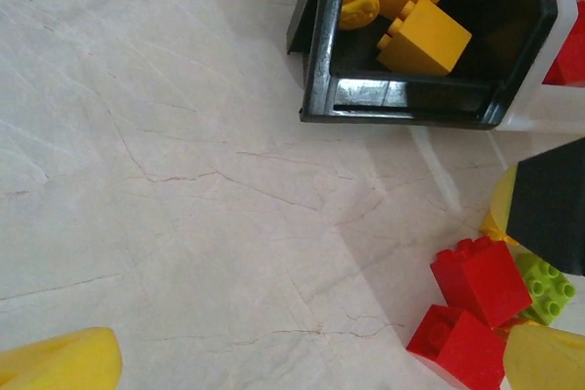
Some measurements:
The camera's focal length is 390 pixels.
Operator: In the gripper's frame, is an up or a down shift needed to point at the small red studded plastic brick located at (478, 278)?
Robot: It's down in the gripper's frame.
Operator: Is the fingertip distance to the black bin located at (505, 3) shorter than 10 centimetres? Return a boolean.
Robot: False
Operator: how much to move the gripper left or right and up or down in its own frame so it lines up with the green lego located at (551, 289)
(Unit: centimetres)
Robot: Go 14.5 centimetres to the right and 7.5 centimetres down.
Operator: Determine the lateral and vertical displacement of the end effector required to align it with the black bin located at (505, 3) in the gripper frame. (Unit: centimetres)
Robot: To line the gripper up with the black bin located at (505, 3) in its own frame, it should move 10.6 centimetres to the right and 7.8 centimetres up.
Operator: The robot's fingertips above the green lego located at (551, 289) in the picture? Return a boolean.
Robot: False.
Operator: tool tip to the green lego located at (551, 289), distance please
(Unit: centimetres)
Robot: About 20.0 centimetres.
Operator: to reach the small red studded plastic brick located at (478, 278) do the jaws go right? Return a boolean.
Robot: True
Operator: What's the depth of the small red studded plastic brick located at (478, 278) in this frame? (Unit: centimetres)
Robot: Close to 20.5 centimetres.
